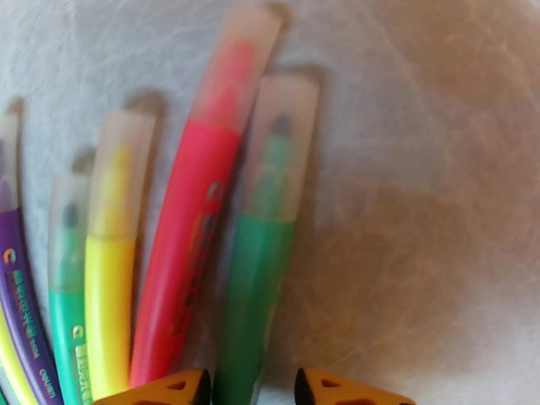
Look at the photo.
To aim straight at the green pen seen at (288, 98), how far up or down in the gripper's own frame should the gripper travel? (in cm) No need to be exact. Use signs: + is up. +8
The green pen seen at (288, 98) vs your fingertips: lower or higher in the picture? higher
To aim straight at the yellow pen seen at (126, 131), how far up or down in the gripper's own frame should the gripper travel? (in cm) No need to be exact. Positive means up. +7
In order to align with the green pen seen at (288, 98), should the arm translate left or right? right
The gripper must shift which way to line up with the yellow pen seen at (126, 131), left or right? left
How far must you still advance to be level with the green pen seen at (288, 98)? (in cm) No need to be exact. 3
